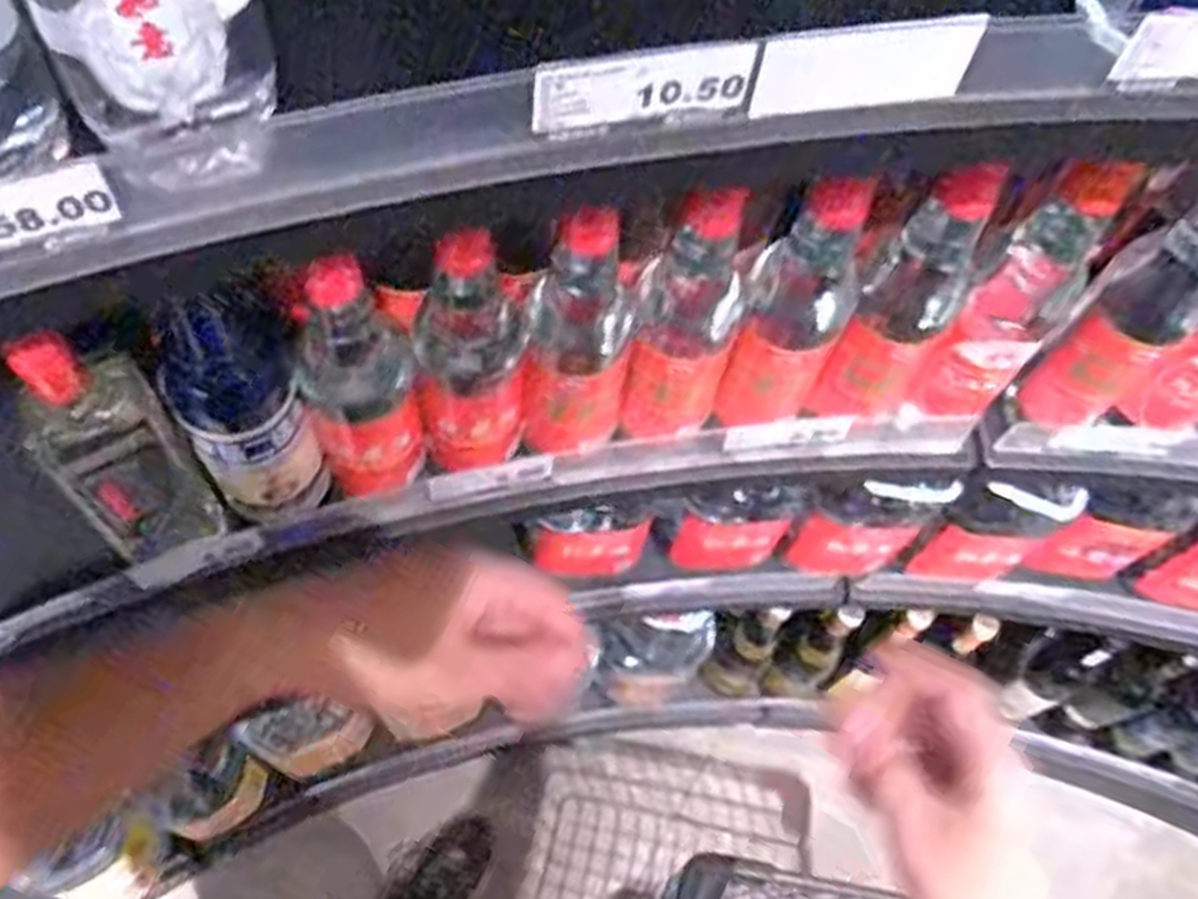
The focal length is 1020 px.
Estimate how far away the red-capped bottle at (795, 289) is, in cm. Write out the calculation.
Edge pixels: (837, 178), (763, 424)
Actual span: about 16.2 cm
Span in pixels = sqrt((837 - 763)^2 + (424 - 178)^2) = 257 px
Distance = focal length * actual span / span in pixels = 1020 * 16.2 / 257 = 64.3 cm
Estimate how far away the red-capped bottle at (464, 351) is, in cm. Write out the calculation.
Edge pixels: (471, 229), (471, 470)
Actual span: about 15.0 cm
Span in pixels = 470 - 229 = 241 px
Distance = focal length * actual span / span in pixels = 1020 * 15.0 / 241 = 63.5 cm
